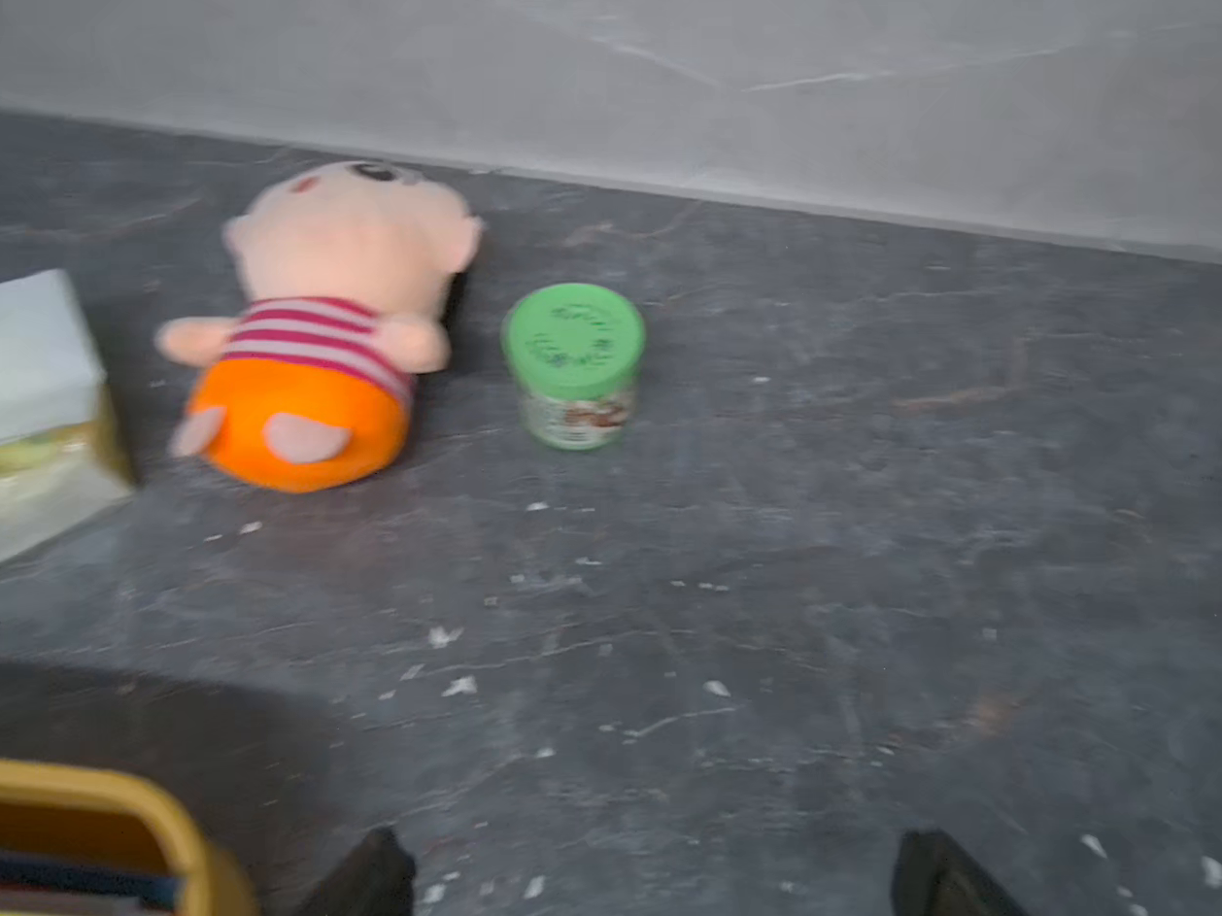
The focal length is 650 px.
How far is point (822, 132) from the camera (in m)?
0.47
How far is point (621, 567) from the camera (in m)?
0.32
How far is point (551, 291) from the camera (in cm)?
33.9
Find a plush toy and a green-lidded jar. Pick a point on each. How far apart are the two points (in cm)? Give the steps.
Plush toy: pixel (348, 244), depth ≈ 30.5 cm
Green-lidded jar: pixel (575, 324), depth ≈ 33.0 cm
Offset in the image plane ≈ 10.6 cm
Depth offset = 33.0 − 30.5 = 2.5 cm
Total distance = √(offset in the image plane² + depth offset²) = √(10.6² + 2.5²) = 10.9 cm
